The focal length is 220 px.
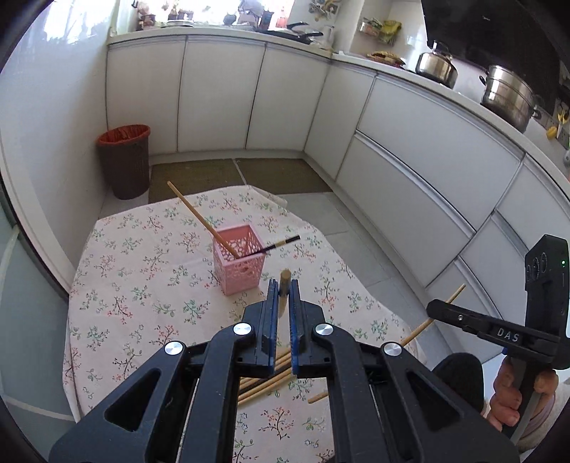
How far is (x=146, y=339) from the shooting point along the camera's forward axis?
0.276 m

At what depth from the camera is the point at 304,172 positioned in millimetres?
1355

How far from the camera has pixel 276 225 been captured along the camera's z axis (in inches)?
21.62

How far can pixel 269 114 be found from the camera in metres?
1.124

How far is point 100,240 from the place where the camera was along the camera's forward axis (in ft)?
1.220

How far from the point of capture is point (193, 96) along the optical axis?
875 millimetres

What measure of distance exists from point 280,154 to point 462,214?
1.132 m

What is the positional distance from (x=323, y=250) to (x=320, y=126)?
0.969 m

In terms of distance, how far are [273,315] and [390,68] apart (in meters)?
1.024

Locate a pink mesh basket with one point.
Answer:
(241, 265)

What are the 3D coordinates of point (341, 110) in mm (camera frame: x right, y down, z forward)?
(300, -649, 1015)

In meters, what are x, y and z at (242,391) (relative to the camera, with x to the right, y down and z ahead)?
(-0.064, 0.235, 0.260)

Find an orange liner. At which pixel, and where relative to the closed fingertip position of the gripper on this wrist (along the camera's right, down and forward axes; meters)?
(122, 135), offset (-0.785, -0.504, 0.633)

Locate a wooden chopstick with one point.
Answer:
(285, 276)

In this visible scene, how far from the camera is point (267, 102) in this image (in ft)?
3.488

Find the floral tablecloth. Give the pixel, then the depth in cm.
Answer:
[142,285], 34.3 cm

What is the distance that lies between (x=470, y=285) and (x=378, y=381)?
800 millimetres

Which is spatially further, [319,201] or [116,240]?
[319,201]

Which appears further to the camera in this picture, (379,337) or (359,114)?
(359,114)

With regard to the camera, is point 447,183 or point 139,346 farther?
point 447,183

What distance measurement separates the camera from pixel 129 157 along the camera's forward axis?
0.709m
